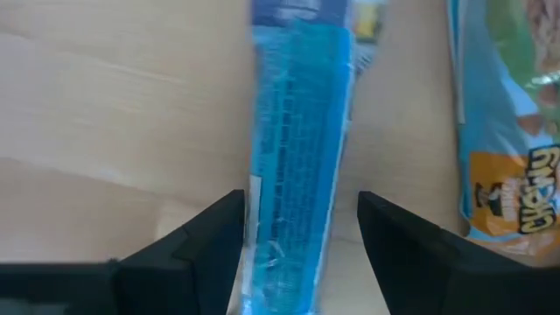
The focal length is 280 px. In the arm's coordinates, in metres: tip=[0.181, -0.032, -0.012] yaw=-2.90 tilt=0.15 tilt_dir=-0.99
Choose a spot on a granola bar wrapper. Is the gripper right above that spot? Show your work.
Granola bar wrapper: pixel (507, 166)
Spot straight below the gripper: (306, 204)
Error right in the picture ≈ 0.066 m
Error up in the picture ≈ 0.019 m
Picture right, in the arm's axes = (cos(yaw), sin(yaw)) = (cos(-2.90), sin(-2.90)) = (-0.971, -0.239)
Picture up, in the arm's axes = (-sin(yaw), cos(yaw)) = (0.239, -0.971)
Move = error right · picture right + error up · picture up = 0.066 · (-0.971, -0.239) + 0.019 · (0.239, -0.971) = (-0.060, -0.034) m
Goal = tip + move = (0.181, -0.032) + (-0.060, -0.034) = (0.121, -0.066) m
Distance to move = √((-0.060)² + (-0.034)²) = 0.069 m
Lined up (within 0.02 m)? 0.069 ≥ 0.02, so no
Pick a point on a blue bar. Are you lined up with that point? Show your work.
Blue bar: pixel (297, 150)
Spot straight below the gripper: (306, 204)
Error right in the picture ≈ -0.004 m
Error up in the picture ≈ 0.025 m
Picture right, in the arm's axes = (cos(yaw), sin(yaw)) = (cos(-2.90), sin(-2.90)) = (-0.971, -0.239)
Picture up, in the arm's axes = (-sin(yaw), cos(yaw)) = (0.239, -0.971)
Move = error right · picture right + error up · picture up = -0.004 · (-0.971, -0.239) + 0.025 · (0.239, -0.971) = (0.010, -0.023) m
Goal = tip + move = (0.181, -0.032) + (0.010, -0.023) = (0.191, -0.055) m
Distance to move = √(0.010² + (-0.023)²) = 0.025 m
Lined up (within 0.02 m)? 0.025 ≥ 0.02, so no
